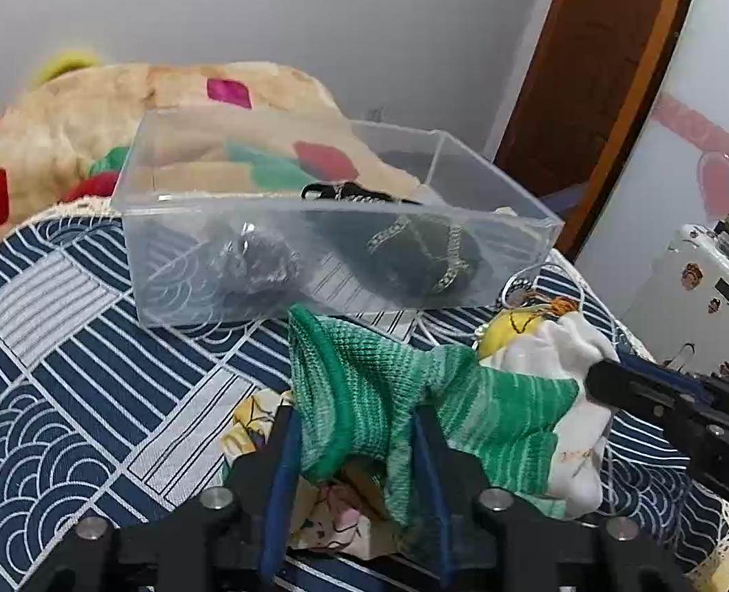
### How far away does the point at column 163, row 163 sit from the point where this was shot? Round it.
About 29 cm

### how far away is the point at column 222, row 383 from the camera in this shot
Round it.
About 19 cm

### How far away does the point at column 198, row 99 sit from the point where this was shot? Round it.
About 62 cm

